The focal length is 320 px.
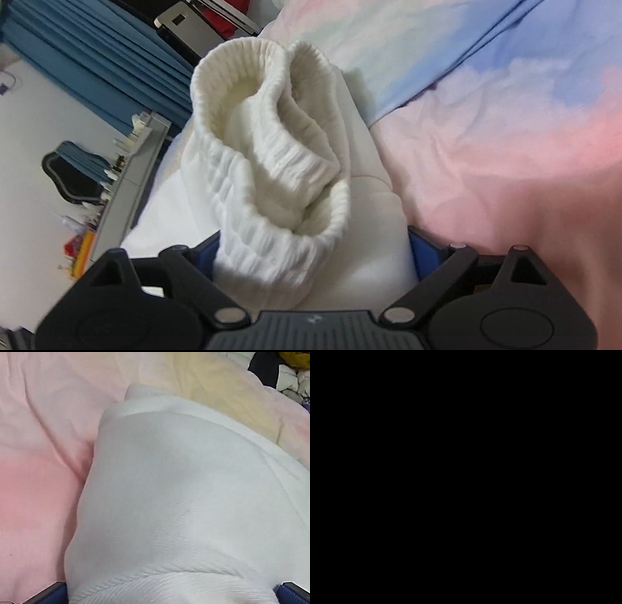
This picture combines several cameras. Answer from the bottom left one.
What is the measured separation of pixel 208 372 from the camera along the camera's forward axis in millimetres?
572

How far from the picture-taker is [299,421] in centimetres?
63.0

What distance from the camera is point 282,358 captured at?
3.930 feet

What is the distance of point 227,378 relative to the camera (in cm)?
59.3

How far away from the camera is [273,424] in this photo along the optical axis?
56.8 centimetres

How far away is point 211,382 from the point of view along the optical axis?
21.82 inches

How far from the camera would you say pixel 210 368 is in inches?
23.05

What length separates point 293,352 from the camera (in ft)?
3.933
